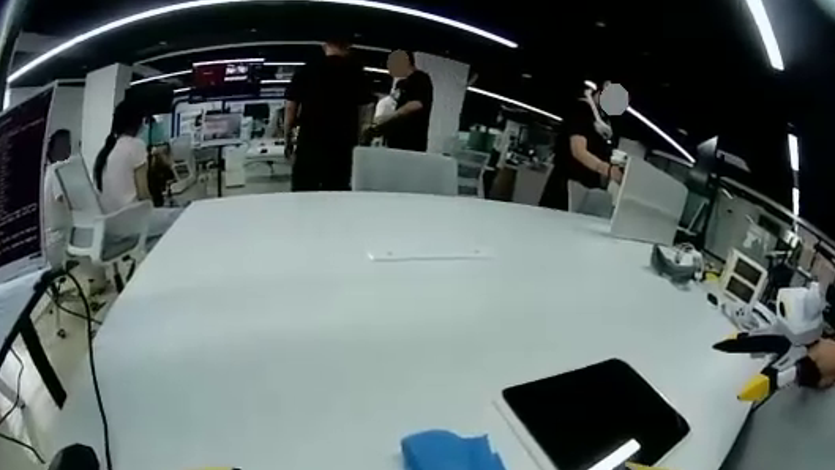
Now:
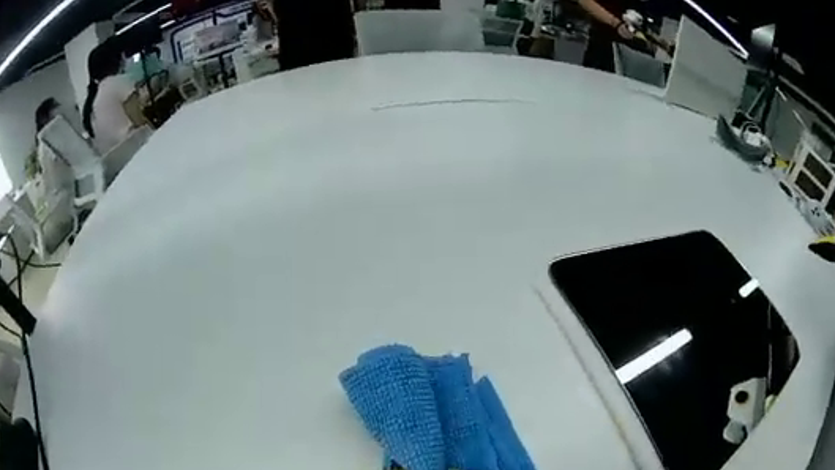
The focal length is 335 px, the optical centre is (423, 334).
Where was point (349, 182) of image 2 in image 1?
[372, 326]
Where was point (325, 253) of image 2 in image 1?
[367, 376]
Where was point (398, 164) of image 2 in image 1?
[404, 316]
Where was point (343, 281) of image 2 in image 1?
[382, 396]
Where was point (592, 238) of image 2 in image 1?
[533, 372]
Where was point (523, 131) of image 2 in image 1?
[489, 289]
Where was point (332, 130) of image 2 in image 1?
[348, 274]
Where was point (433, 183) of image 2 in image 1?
[430, 334]
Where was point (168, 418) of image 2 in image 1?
[262, 469]
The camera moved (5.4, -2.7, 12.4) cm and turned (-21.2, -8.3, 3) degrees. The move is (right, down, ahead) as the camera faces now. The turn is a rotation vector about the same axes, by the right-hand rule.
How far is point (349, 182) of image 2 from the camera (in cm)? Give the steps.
Match in image 1: (372, 326)
Lens distortion: too large to triangulate
Depth by eye ≈ 26.0 cm
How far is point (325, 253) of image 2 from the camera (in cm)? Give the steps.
Match in image 1: (367, 376)
Lens distortion: small
Without the rotation = (367, 376) rotated by (21.2, 8.3, -3) degrees = (415, 252)
Disparity in x = 415 - 325 = 90 px
Pixels from centre = 415 - 423 = -8 px
Depth = (focal length * move right - pixels from centre * move ahead) / disparity = (335 * 5.4 - (-8) * 12.4) / 90 = (1809 - (-99.2)) / 90 = 1908.2 / 90 = 21.2 cm
